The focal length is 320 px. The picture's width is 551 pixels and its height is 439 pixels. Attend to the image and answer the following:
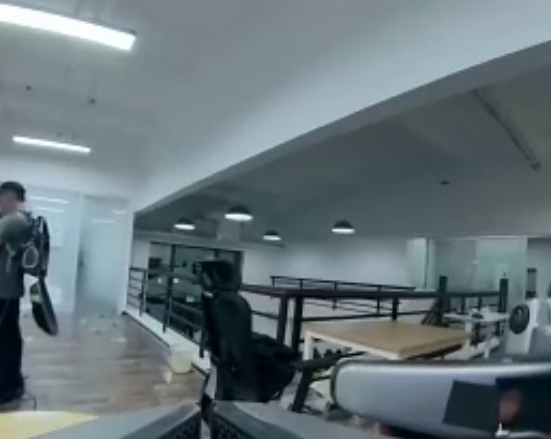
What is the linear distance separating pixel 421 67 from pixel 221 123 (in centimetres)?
225.5

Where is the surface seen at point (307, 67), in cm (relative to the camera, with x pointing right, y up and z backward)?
(27.9, 119.4, -249.1)

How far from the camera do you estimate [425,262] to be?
6.519m

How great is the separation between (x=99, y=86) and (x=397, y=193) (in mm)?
5677

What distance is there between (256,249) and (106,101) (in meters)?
4.020

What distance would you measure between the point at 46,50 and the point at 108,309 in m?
4.656

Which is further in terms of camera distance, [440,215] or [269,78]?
[440,215]

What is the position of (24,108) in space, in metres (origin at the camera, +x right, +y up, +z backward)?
(-4.276, 2.089, -4.502)

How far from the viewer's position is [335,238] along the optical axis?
681.0 centimetres

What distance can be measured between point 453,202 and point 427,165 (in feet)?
2.808

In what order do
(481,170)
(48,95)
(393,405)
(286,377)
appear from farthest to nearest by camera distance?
(481,170) > (48,95) > (286,377) > (393,405)

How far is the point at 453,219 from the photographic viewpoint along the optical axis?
618.7cm

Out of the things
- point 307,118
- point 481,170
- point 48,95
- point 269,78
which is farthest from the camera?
point 481,170

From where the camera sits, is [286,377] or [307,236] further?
[307,236]

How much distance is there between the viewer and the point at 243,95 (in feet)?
10.532

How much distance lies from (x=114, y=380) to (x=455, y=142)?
6.119m

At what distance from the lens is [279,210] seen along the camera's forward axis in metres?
6.606

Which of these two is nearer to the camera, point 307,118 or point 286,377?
point 286,377

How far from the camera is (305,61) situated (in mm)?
2513

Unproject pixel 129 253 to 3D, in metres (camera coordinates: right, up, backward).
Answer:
(-2.774, -0.644, -5.750)

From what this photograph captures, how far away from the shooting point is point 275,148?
276.8cm

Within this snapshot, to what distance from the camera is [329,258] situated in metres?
6.750

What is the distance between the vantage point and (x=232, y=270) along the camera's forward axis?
1406 millimetres
